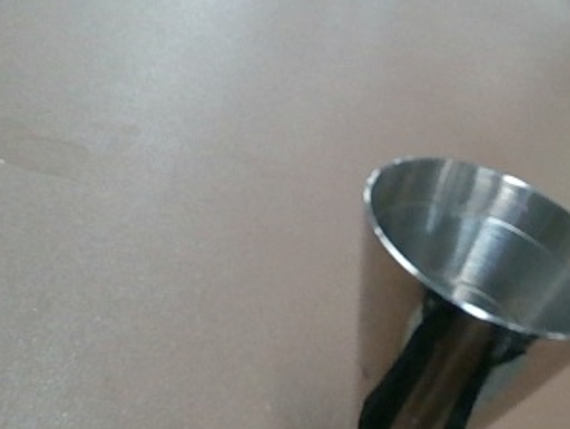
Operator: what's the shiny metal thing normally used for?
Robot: it's normally used for holding or measuring out liquids.
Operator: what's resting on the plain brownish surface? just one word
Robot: cup
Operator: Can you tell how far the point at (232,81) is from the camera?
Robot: ~0.417 m
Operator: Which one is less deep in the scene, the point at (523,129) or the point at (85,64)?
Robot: The point at (85,64)
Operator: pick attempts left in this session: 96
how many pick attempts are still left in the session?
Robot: there are 96 pick attempts left.
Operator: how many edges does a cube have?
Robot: a cube has 12 edges.
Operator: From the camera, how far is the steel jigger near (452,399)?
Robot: ~0.115 m
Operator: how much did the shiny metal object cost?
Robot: i can't tell what it cost from the photo.
